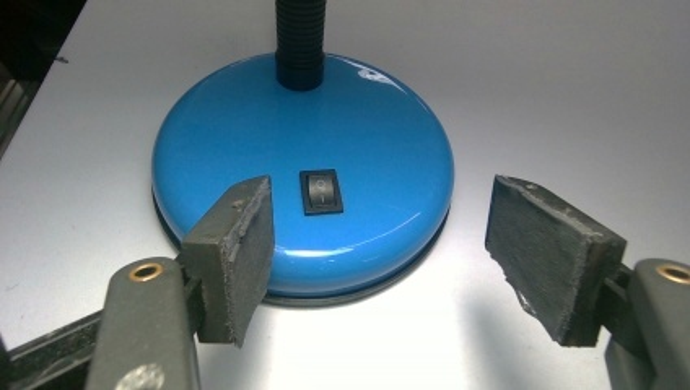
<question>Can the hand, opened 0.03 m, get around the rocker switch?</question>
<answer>Yes</answer>
